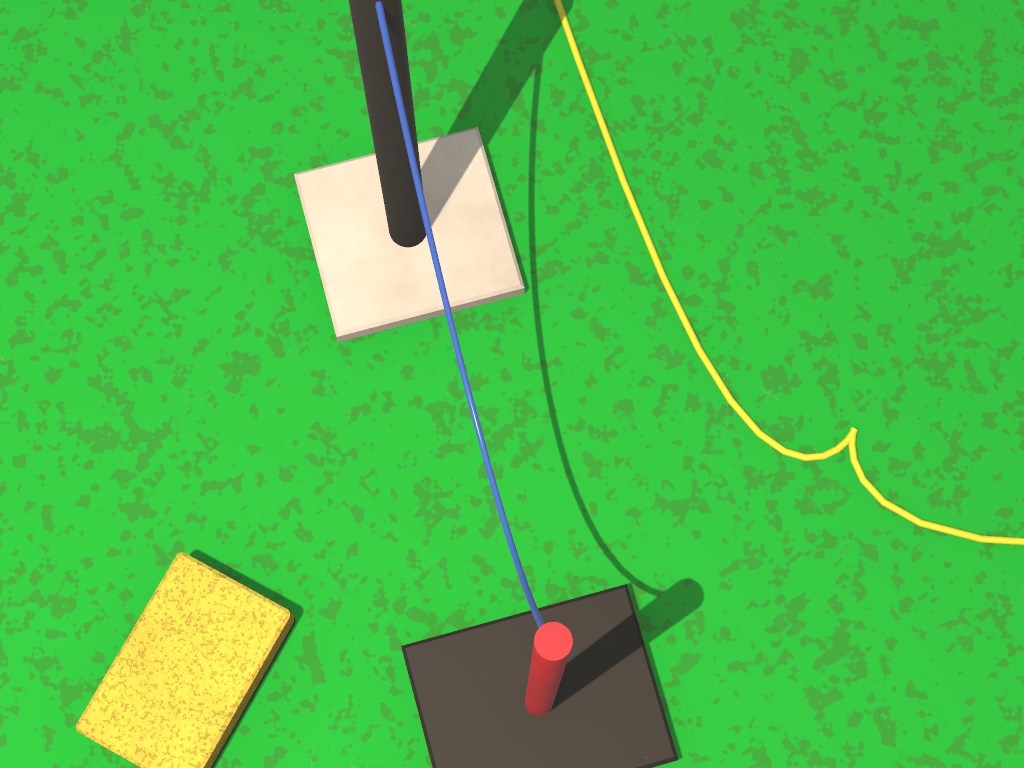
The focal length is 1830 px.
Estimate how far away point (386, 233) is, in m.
1.04
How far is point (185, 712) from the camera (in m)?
0.96
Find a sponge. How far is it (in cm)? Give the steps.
Pixel: (186, 669)
Edges: (127, 639), (246, 706)
Size in the image = √((246 − 127)² + (706 − 639)²) = 137 px
True size ≈ 7.3 cm
Depth = focal length × true size / size in the image = 1830 × 7.3 / 137 = 97.5 cm
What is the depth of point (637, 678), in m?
0.98
